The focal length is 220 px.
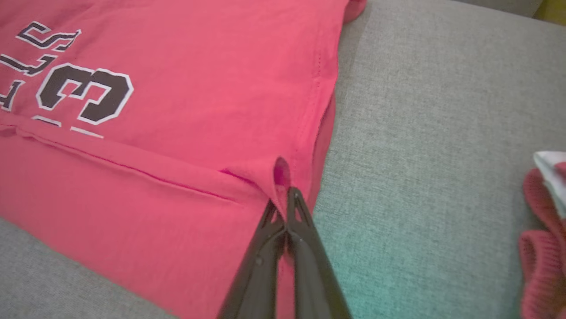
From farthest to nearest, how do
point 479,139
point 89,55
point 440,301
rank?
1. point 89,55
2. point 479,139
3. point 440,301

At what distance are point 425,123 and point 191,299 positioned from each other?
6.55 inches

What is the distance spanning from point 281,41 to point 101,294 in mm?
198

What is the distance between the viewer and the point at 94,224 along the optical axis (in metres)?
0.124

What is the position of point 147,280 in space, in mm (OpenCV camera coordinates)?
(-73, 55, 115)

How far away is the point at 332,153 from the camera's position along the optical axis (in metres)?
0.130

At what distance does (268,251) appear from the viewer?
0.071 metres

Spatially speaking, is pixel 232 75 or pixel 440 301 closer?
pixel 440 301

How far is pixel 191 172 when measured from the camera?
0.123 metres

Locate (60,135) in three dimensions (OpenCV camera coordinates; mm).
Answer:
(-152, -28, 142)

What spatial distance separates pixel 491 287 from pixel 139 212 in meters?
0.194

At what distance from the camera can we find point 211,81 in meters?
0.148

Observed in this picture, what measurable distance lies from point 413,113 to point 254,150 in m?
0.102

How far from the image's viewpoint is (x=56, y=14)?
184 mm

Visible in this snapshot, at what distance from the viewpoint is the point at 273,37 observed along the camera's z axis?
15.7cm

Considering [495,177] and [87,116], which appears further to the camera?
[87,116]

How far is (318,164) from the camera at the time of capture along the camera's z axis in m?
0.125
